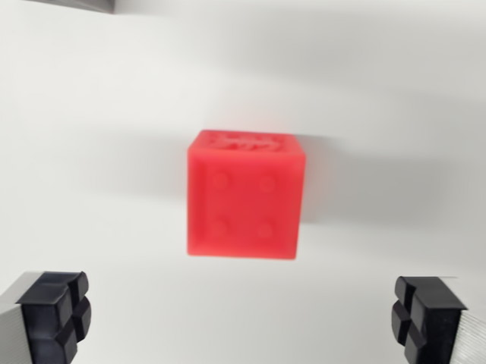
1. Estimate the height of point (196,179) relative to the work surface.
It's 5.1 centimeters up.
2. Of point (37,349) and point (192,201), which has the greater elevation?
Point (37,349) is higher.
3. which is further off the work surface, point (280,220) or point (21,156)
It's point (280,220).
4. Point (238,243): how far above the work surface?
Its height is 5.0 centimeters.
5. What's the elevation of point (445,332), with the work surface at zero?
Its height is 14.3 centimeters.
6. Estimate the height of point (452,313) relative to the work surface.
Its height is 14.3 centimeters.
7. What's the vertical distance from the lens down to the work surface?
It's 21.9 centimeters up.
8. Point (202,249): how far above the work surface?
It's 5.1 centimeters up.
